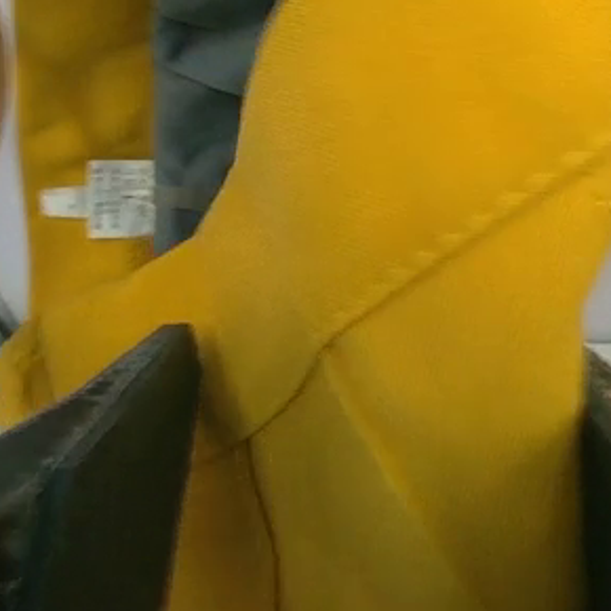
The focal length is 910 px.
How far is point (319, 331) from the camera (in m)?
0.110
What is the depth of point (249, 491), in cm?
13.1
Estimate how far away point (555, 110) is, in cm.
10.4
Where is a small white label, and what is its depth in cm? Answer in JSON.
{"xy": [123, 180], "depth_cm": 18.1}
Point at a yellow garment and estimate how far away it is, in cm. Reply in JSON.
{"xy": [502, 38], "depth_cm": 10.4}
